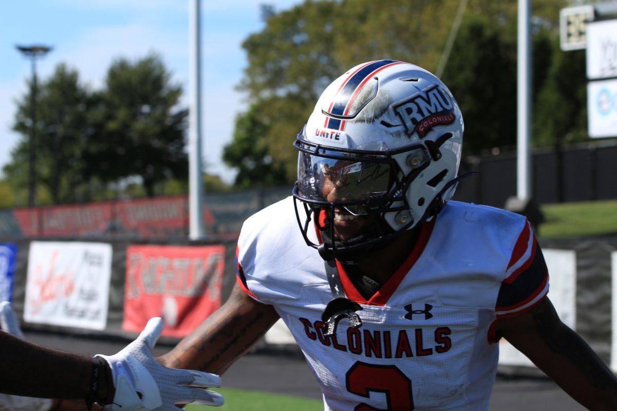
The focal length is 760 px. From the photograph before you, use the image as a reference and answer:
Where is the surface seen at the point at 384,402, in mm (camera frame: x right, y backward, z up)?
(218, -2189, -566)

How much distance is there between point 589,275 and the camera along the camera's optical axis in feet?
23.1

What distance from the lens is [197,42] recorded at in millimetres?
12117

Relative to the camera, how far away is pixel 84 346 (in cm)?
967

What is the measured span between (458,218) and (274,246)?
0.57 m

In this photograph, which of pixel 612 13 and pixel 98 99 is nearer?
pixel 612 13

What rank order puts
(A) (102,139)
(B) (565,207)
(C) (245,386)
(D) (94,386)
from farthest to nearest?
1. (A) (102,139)
2. (B) (565,207)
3. (C) (245,386)
4. (D) (94,386)

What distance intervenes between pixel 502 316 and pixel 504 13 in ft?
108

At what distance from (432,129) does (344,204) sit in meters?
0.36

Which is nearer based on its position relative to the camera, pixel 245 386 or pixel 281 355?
pixel 245 386

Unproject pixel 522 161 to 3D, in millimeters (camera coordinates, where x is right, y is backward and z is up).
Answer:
(2851, -10180, 594)

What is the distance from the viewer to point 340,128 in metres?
2.17

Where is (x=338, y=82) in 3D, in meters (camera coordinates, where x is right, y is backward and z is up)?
(0.09, -2.25, 0.36)

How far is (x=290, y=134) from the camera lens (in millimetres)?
37375

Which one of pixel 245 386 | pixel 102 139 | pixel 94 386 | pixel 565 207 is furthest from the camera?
pixel 102 139

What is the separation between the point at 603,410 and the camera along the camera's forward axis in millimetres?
2109

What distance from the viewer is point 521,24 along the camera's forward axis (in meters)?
10.4

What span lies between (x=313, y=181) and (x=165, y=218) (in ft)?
63.1

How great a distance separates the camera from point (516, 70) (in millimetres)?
28500

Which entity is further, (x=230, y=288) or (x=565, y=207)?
(x=565, y=207)

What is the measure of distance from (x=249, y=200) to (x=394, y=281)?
14.9 m

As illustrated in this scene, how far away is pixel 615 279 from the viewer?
6887 millimetres

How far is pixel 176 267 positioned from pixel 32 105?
27.8m
